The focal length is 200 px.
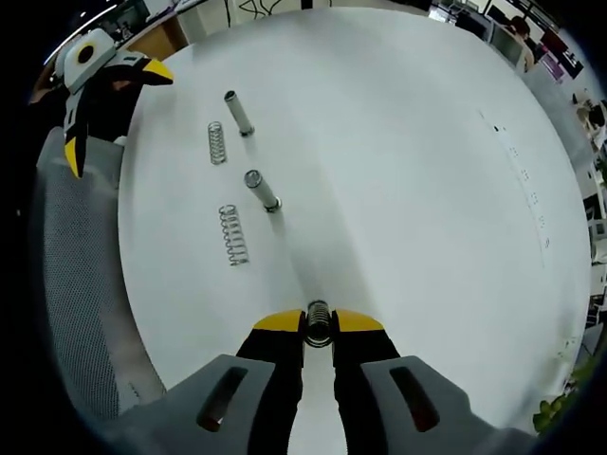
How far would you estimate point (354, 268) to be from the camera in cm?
16.1

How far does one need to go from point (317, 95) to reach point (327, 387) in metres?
0.308

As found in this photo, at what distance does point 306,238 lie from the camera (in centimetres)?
16.8

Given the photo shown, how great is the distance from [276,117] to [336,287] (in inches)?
7.24

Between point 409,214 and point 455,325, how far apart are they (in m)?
0.126

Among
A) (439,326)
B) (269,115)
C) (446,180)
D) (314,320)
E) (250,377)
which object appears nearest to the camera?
(250,377)

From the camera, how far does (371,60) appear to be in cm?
22.5

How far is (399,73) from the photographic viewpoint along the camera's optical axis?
21.8 centimetres

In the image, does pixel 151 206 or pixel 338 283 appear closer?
pixel 338 283

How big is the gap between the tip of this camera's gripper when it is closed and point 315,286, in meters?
0.035

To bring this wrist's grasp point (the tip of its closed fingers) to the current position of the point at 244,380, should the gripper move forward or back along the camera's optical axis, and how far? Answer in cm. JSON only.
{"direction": "back", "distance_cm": 8.0}

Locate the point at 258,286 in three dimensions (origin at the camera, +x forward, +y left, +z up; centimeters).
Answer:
(16.0, 4.5, -5.4)

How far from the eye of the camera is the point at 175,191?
18.3 cm

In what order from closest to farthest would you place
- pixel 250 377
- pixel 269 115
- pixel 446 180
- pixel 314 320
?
pixel 250 377
pixel 314 320
pixel 446 180
pixel 269 115

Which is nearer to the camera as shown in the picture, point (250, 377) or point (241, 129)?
point (250, 377)

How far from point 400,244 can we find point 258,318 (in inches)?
5.48

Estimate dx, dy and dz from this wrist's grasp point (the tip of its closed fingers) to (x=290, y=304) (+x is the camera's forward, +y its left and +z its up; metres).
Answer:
(0.031, 0.022, -0.006)

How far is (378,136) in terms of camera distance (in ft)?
0.623

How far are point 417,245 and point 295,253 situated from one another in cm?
10.9

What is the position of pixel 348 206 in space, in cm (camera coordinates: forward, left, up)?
(17.3, -3.2, 1.5)

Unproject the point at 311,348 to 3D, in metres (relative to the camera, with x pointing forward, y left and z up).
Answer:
(0.147, 0.000, -0.106)

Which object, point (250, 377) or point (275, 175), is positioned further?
point (275, 175)

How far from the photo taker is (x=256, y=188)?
0.405 feet

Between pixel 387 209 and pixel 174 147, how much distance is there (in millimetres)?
256

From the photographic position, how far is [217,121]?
201mm

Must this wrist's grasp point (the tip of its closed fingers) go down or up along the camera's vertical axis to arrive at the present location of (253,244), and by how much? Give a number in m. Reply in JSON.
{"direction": "up", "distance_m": 0.044}

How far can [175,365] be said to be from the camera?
0.140m
